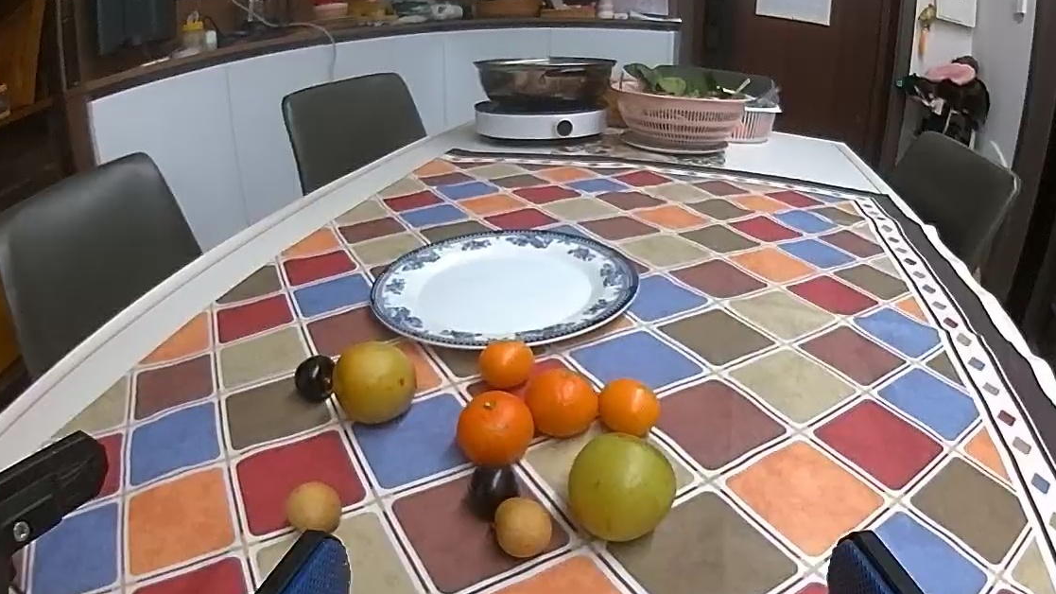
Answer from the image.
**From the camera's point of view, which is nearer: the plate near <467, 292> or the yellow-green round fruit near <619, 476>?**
Between the plate near <467, 292> and the yellow-green round fruit near <619, 476>, the one closer to the camera is the yellow-green round fruit.

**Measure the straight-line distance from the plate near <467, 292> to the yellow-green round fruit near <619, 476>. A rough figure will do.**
The yellow-green round fruit near <619, 476> lies at a distance from the plate near <467, 292> of about 274 millimetres.

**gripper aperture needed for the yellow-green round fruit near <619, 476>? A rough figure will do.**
The width across the yellow-green round fruit near <619, 476> works out to 46 millimetres.

